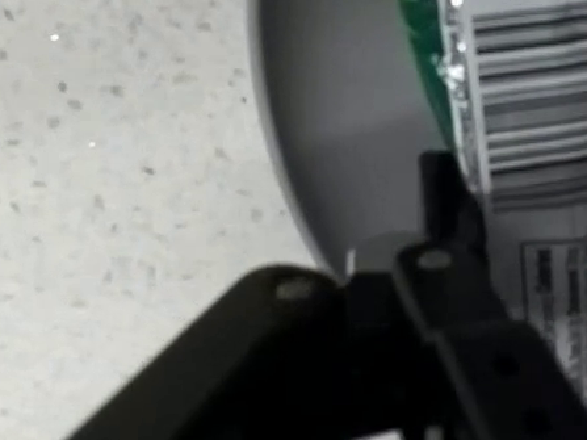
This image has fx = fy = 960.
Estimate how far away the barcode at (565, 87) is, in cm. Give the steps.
Real size ≈ 3.1 cm
Edge pixels: (558, 6), (576, 203)
Size in pixels = sqrt((576 - 558)^2 + (203 - 6)^2) = 198 px
Distance = focal length * real size / size in pixels = 960 * 3.1 / 198 = 15.0 cm
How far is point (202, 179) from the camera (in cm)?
20.3
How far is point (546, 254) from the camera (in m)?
0.15
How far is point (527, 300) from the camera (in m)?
0.15
